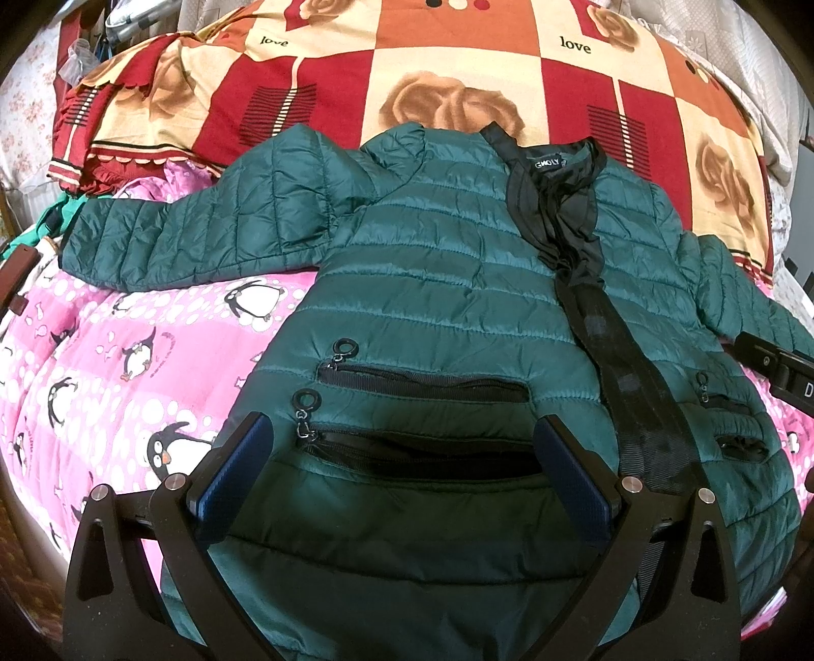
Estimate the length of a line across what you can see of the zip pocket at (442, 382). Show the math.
Real size ≈ 10.7 cm
Endpoints: (330, 359), (529, 400)
Size in pixels = √((529 - 330)² + (400 - 359)²) = 203 px
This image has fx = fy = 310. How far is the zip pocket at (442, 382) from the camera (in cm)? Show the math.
Depth = focal length · real size / size in pixels = 310 · 10.7 / 203 = 16.3 cm
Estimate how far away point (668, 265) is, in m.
0.275
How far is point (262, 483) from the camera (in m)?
0.110
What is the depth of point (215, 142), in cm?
34.3
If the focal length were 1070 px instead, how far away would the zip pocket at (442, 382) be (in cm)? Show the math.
Depth = focal length · real size / size in pixels = 1070 · 10.7 / 203 = 56.4 cm
